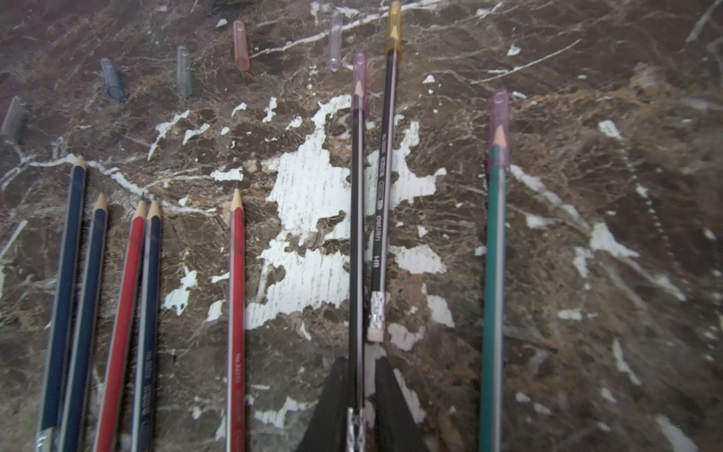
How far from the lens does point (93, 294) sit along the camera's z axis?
0.463 feet

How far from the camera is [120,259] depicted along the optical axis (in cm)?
15.1

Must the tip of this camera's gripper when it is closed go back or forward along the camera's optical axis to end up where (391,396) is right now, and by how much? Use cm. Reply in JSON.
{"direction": "back", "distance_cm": 2.2}

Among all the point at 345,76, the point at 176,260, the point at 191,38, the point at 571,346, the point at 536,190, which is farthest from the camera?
the point at 191,38

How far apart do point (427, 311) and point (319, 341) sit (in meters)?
0.05

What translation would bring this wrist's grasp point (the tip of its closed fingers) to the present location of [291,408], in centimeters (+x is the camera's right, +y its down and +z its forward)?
(-2.9, 2.1, 1.3)

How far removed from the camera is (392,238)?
0.13 meters

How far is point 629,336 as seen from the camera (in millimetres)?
97

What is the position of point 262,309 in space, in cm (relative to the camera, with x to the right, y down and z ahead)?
(-4.7, 3.8, 12.5)

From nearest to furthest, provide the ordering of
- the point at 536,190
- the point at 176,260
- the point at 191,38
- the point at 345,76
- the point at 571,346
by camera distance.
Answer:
the point at 571,346, the point at 536,190, the point at 176,260, the point at 345,76, the point at 191,38

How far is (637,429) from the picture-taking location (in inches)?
3.45

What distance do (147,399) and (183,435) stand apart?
23 mm

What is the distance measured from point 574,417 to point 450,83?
0.523 feet

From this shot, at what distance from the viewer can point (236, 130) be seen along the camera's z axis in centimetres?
17.0

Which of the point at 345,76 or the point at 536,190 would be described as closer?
the point at 536,190

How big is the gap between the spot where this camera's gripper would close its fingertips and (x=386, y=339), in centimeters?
2.0

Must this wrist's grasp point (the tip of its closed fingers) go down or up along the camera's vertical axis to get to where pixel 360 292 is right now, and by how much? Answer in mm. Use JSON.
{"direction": "up", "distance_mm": 23}

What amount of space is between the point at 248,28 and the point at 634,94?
0.26 m

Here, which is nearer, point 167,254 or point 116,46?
point 167,254

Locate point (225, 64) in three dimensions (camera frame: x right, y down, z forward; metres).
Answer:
(-0.104, -0.118, 0.197)

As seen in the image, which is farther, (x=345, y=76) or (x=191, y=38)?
(x=191, y=38)

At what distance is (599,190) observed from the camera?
11.7cm

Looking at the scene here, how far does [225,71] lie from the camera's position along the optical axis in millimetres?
194

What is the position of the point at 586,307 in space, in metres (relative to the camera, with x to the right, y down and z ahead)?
(0.092, 0.030, 0.102)

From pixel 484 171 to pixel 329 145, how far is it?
8.7cm

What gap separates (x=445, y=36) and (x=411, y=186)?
0.11 meters

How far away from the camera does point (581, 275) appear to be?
0.350ft
